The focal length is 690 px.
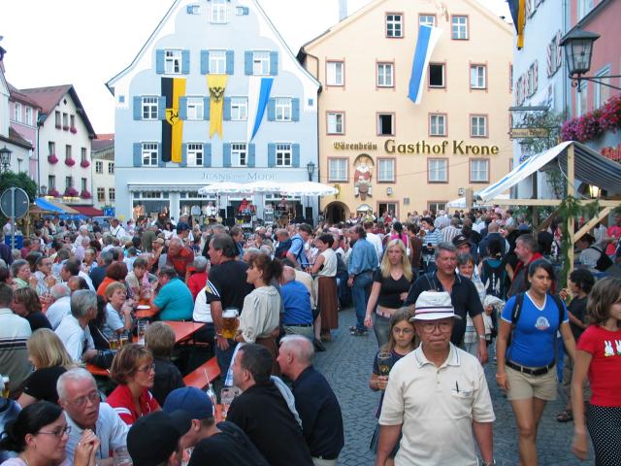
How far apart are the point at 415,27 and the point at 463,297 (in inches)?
1460

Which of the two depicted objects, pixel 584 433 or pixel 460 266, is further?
pixel 460 266

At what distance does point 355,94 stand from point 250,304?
34821mm

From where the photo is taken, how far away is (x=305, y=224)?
1399 cm

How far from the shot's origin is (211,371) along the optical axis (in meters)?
8.00

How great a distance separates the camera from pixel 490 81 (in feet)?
135

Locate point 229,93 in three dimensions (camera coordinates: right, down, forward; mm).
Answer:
(-4586, -7881, 39031)

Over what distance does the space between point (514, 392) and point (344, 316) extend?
368 inches

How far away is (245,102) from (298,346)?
117 ft

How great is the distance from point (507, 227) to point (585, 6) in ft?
20.4

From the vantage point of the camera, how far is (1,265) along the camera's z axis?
8.38 m

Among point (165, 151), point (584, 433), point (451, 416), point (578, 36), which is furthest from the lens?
point (165, 151)

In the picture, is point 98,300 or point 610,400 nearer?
point 610,400

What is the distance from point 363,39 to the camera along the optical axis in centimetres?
4031

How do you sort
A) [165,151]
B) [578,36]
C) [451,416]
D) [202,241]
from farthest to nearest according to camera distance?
[165,151]
[202,241]
[578,36]
[451,416]

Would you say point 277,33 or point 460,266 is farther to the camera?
point 277,33

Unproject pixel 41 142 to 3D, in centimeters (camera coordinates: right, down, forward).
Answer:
(-2028, -683, 5194)

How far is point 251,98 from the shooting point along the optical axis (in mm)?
38969

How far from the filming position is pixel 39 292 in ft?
31.6

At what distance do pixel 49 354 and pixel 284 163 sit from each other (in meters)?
35.0

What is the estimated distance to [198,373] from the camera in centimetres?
790

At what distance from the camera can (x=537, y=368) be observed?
535cm

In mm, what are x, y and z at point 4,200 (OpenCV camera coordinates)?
(-5781, -614, 13023)
